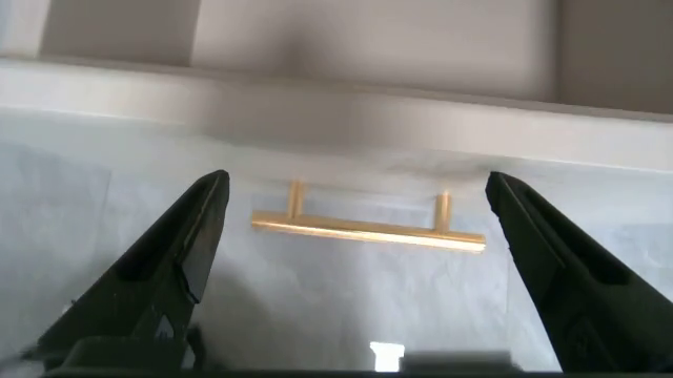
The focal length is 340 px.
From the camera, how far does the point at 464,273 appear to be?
0.326m

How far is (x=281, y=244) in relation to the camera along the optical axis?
0.309m
